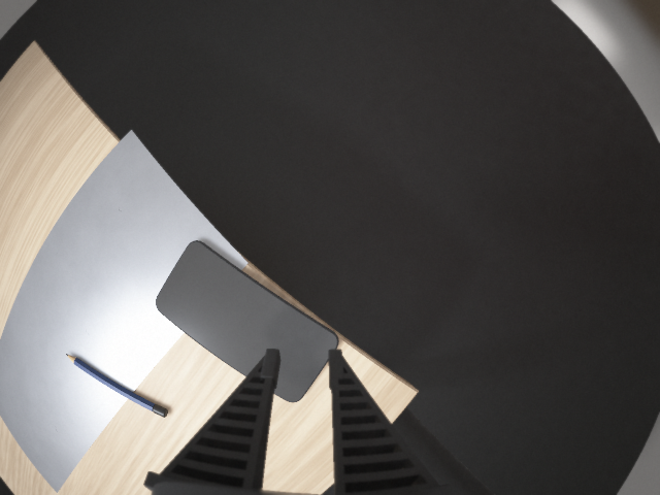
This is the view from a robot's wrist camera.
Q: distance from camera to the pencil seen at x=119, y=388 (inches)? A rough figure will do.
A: Around 7 inches.
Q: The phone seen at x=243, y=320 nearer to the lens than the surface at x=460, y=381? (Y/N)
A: Y
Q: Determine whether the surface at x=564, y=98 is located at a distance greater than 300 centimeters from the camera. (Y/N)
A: N
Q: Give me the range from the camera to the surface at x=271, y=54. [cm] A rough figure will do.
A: I'd estimate 94 centimeters.
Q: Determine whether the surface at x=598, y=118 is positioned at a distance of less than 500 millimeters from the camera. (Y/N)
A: N
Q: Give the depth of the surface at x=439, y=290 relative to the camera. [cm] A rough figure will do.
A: Approximately 89 centimeters.
